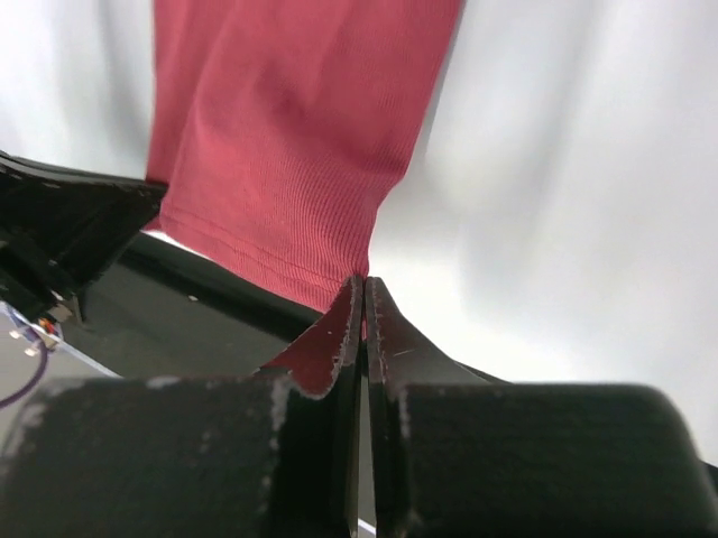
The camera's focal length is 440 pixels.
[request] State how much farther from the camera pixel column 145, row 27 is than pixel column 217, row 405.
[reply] Around 9.1in.
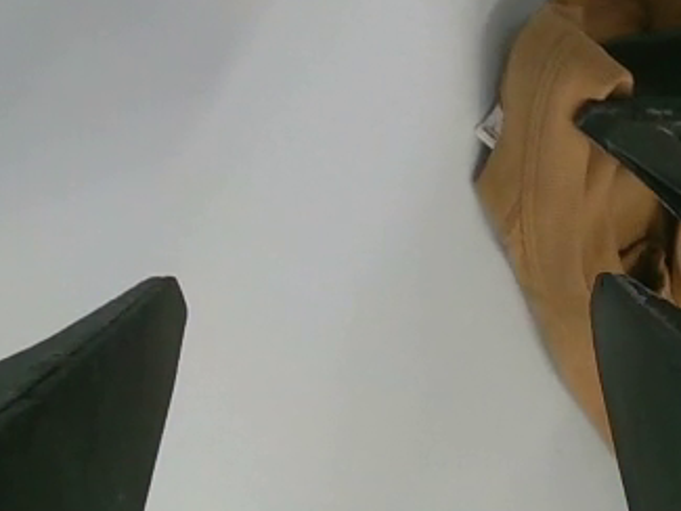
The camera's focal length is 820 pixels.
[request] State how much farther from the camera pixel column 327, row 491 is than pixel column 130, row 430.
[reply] Around 8.5in.
